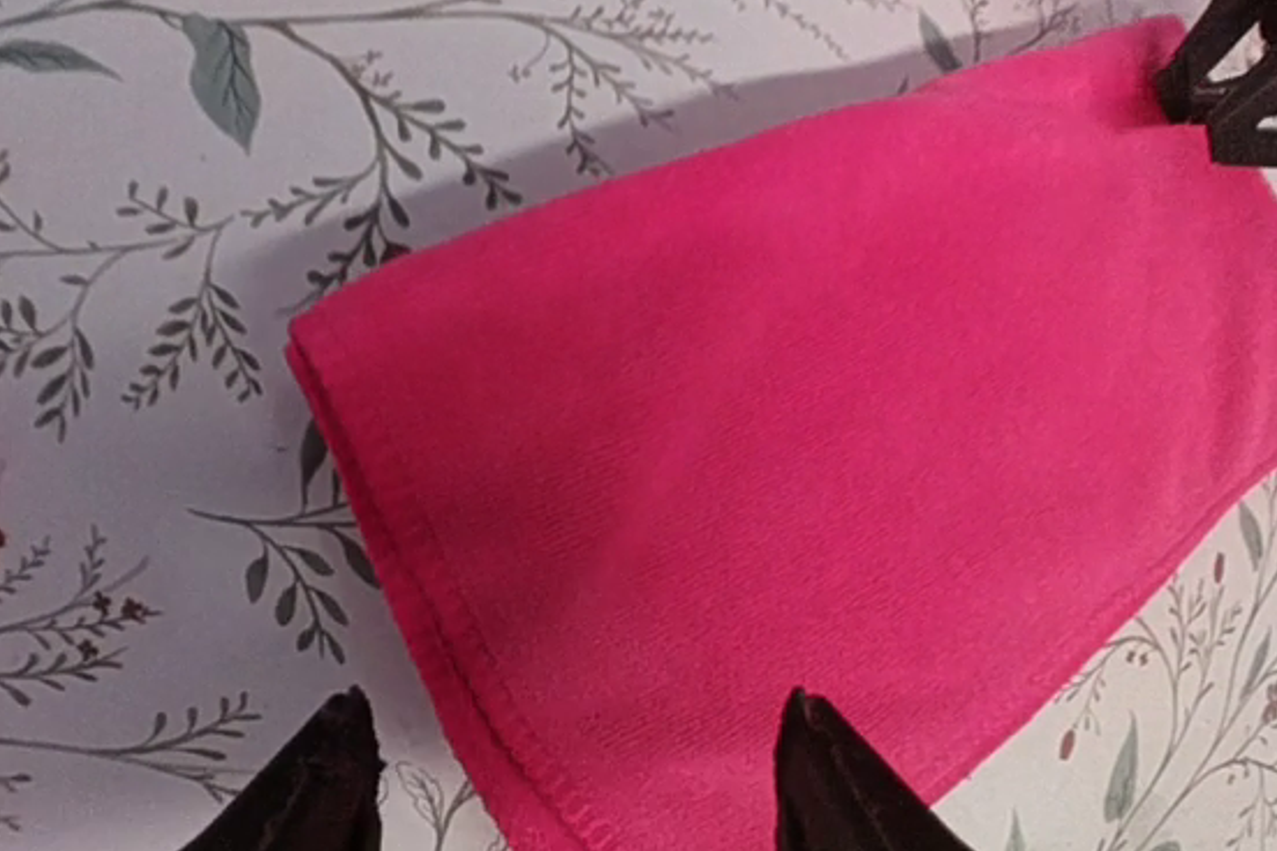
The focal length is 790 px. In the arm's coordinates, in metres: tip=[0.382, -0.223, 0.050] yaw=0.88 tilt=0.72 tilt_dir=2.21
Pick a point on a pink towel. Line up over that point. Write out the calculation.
Pink towel: at (857, 405)
Where the gripper would land: (535, 683)
Offset right in the picture ≈ 0.065 m
Offset up in the picture ≈ 0.051 m
Picture right, in the arm's axes = (cos(yaw), sin(yaw)) = (cos(0.88), sin(0.88)) = (0.637, 0.771)
Picture up, in the arm's axes = (-sin(yaw), cos(yaw)) = (-0.771, 0.637)
Move = offset right × picture right + offset up × picture up = 0.065 × (0.637, 0.771) + 0.051 × (-0.771, 0.637) = (0.002, 0.083) m
Goal = tip + move = (0.382, -0.223) + (0.002, 0.083) = (0.384, -0.140) m
Distance to move = √(0.002² + 0.083²) = 0.083 m
Lined up already (within 0.02 m)? 0.083 ≥ 0.02, so no
